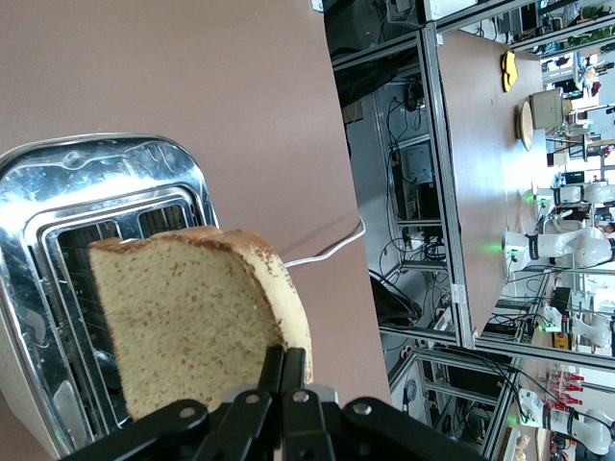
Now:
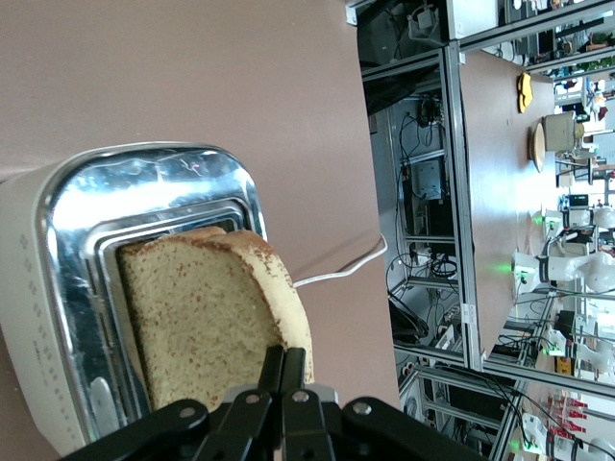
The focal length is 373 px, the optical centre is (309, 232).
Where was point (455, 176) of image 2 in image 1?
[438, 158]
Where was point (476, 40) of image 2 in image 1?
[453, 20]
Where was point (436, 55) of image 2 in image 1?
[414, 37]
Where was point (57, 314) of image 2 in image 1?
[3, 297]
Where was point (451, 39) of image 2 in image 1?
[427, 21]
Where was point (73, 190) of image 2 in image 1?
[10, 181]
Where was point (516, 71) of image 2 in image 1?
[499, 50]
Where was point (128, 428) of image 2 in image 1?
on the gripper
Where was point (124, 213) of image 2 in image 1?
[65, 202]
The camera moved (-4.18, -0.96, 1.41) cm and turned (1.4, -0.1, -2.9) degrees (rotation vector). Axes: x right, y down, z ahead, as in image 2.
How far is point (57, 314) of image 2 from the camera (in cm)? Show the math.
Same point in image 1: (3, 297)
Lens distortion: small
Without the rotation = (3, 297) rotated by (-1.4, 0.1, 2.9) degrees = (0, 291)
Disparity in x = 0 - 57 = -57 px
Pixels from centre = 0 - 309 = -309 px
Depth = (focal length × move right - pixels from centre × move ahead) / disparity = (373 × (-4.18) - (-309) × 1.41) / (-57) = (-1559.14 - (-435.69)) / (-57) = -1123.45 / (-57) = 19.7 cm
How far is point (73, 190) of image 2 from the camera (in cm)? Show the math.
Same point in image 1: (10, 181)
Lens distortion: small
Without the rotation = (10, 181) rotated by (-1.4, 0.1, 2.9) degrees = (15, 175)
Disparity in x = 15 - 73 = -58 px
Pixels from centre = 15 - 309 = -294 px
Depth = (focal length × move right - pixels from centre × move ahead) / disparity = (373 × (-4.18) - (-294) × 1.41) / (-58) = (-1559.14 - (-414.54)) / (-58) = -1144.6 / (-58) = 19.7 cm
